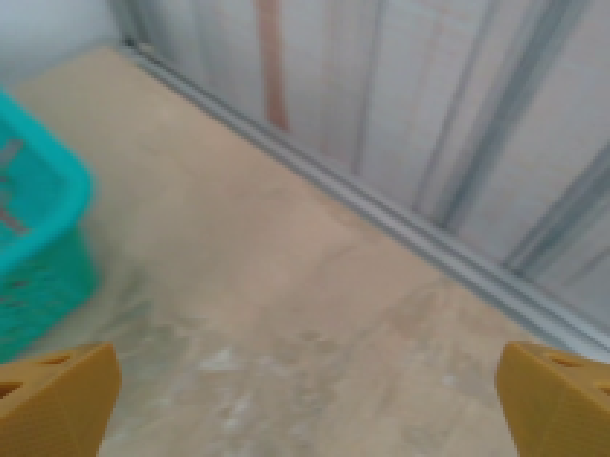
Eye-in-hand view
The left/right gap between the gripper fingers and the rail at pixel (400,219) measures 8.6 cm right.
